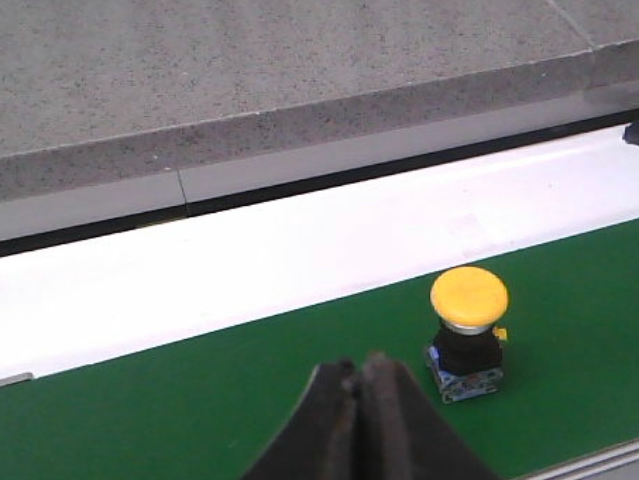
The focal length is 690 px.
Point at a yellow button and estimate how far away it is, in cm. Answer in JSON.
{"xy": [469, 295], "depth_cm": 33.7}
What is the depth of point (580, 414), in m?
0.37
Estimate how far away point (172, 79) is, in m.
0.59
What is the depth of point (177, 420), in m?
0.38
